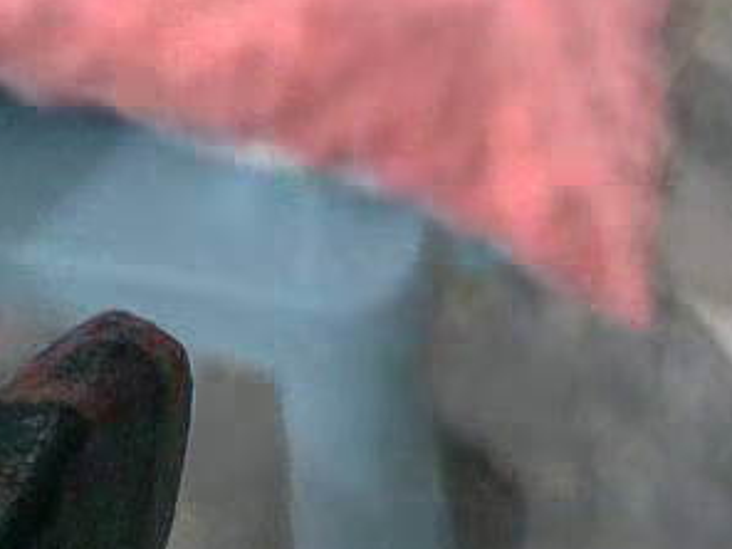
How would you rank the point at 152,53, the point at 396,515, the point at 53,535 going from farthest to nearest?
the point at 396,515, the point at 152,53, the point at 53,535

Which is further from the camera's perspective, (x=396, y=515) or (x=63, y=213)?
(x=396, y=515)

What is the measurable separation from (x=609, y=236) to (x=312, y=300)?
89mm

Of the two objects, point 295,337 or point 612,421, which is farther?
point 612,421

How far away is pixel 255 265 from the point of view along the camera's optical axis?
304mm

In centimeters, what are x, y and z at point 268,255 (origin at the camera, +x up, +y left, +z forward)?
(0.5, 2.9, 30.5)

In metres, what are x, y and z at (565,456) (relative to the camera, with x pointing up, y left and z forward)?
(-0.110, -0.121, 0.594)

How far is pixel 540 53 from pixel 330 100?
0.061 m

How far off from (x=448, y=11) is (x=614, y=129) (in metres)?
0.058

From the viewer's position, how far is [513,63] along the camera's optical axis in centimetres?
27.8

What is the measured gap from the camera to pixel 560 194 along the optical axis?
11.07 inches

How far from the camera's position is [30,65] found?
11.00 inches

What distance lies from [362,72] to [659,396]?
0.412 metres

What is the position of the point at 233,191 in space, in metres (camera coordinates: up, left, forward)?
(0.025, 0.041, 0.316)

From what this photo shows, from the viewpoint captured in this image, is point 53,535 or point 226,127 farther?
point 226,127

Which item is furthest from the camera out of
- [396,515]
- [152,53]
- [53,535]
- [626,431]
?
[626,431]

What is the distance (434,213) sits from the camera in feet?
0.935

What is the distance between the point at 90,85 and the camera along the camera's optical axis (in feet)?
0.913

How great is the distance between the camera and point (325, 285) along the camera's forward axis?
30.0 cm

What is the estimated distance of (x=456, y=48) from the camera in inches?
10.84

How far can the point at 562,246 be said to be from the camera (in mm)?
284

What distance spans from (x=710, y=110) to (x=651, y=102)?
0.512 m

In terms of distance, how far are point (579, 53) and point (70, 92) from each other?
14.3 centimetres
